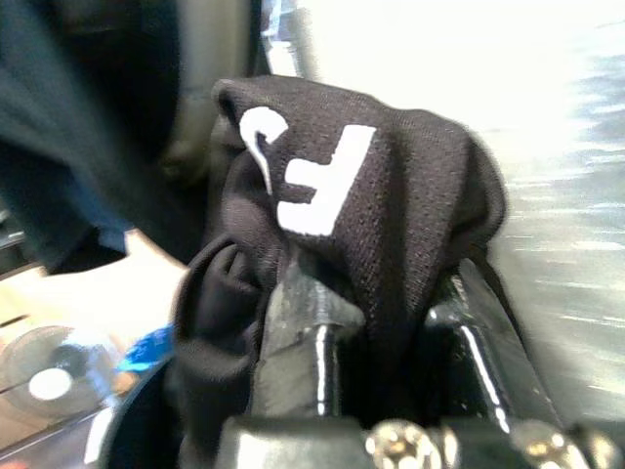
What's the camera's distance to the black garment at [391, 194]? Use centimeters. 5.8cm
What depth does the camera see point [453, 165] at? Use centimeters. 6.1cm
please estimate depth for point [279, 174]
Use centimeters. 6.5cm
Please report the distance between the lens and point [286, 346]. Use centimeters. 5.5cm
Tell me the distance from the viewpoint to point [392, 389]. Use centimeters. 6.4cm
